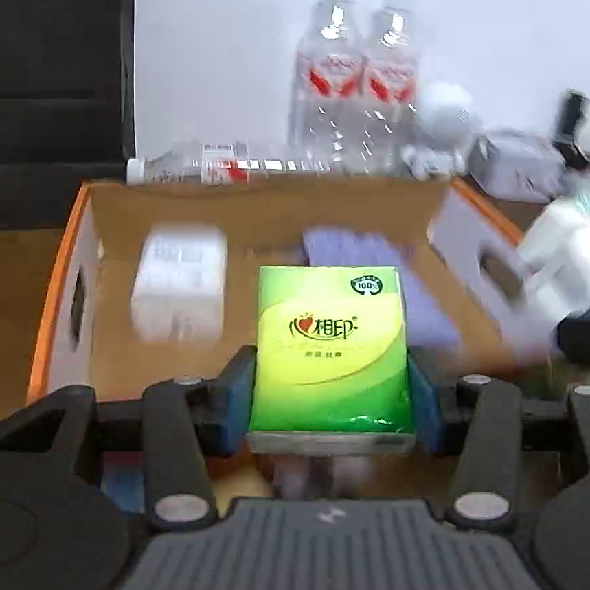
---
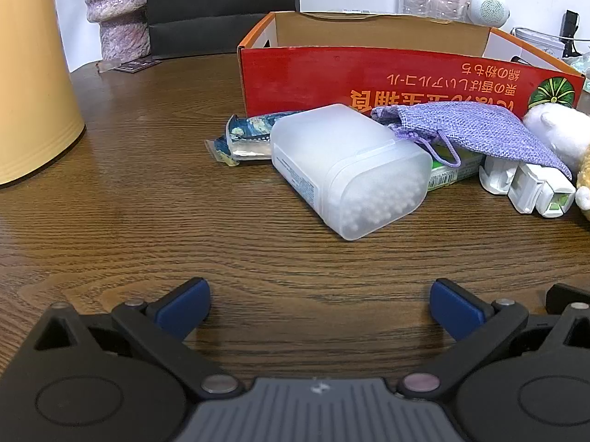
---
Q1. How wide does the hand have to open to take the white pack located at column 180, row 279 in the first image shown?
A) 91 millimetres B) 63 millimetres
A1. B

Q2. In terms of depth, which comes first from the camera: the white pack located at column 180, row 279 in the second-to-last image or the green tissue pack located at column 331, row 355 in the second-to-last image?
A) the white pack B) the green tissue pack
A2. B

